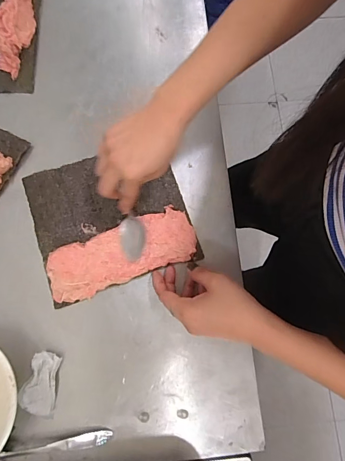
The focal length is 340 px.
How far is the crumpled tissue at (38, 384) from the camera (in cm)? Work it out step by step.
Edge pixels: (44, 350), (34, 416)
True size ≈ 7.8 cm
Apparent size = √((44 - 34)² + (416 - 350)²) = 67 px
Distance = focal length · true size / apparent size = 340 · 7.8 / 67 = 39.6 cm
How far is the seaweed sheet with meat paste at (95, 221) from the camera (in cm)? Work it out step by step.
Edge pixels: (37, 246), (182, 197)
True size ≈ 20.5 cm
Apparent size = √((182 - 37)² + (246 - 197)²) = 153 px
Distance = focal length · true size / apparent size = 340 · 20.5 / 153 = 45.6 cm
